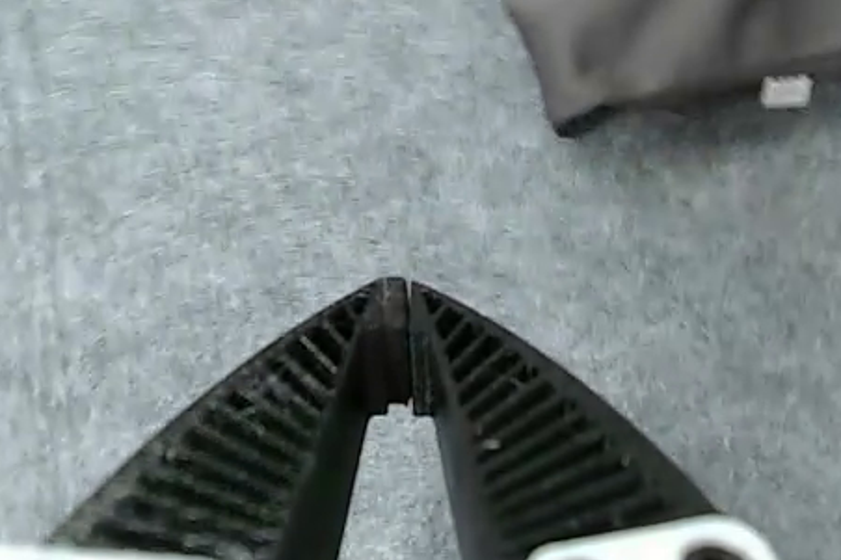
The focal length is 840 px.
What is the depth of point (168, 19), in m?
0.29
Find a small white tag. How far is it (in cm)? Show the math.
Pixel: (784, 93)
Endpoints: (761, 92), (812, 92)
Size in the image = 812 - 761 = 51 px
True size ≈ 1.6 cm
Distance from the camera = focal length · true size / size in the image = 840 · 1.6 / 51 = 26.4 cm
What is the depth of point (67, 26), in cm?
28.6
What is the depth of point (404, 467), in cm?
25.8
